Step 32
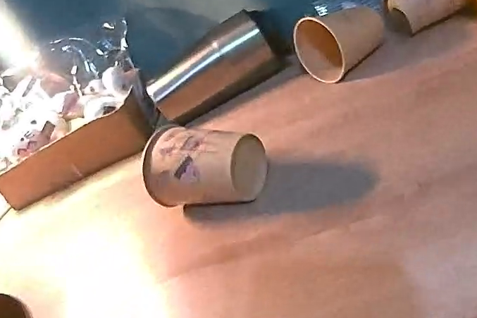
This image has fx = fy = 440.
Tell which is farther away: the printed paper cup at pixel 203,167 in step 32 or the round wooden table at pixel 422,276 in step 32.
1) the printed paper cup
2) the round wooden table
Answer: 1
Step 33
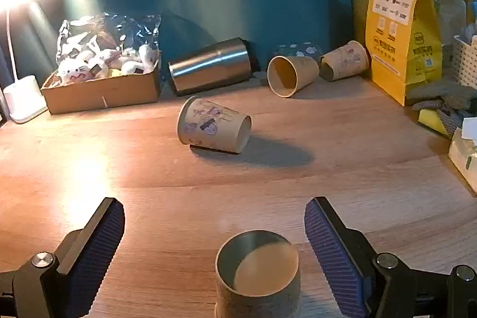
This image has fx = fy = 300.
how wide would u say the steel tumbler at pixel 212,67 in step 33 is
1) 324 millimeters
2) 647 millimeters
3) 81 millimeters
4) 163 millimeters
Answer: 3
